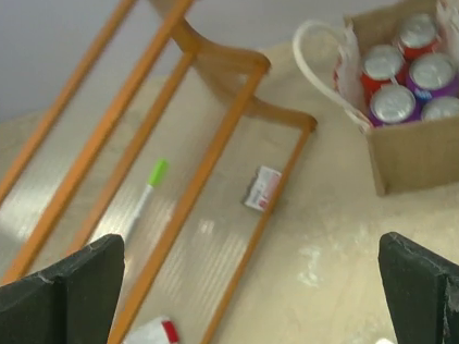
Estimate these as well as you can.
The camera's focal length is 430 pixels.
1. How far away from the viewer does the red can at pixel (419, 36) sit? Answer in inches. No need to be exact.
22 inches.
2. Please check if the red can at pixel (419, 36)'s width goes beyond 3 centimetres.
Yep.
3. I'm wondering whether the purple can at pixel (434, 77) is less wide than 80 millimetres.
Yep.
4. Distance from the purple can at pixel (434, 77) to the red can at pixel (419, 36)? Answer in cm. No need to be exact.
7 centimetres.
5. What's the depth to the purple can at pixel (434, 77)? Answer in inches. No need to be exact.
21 inches.
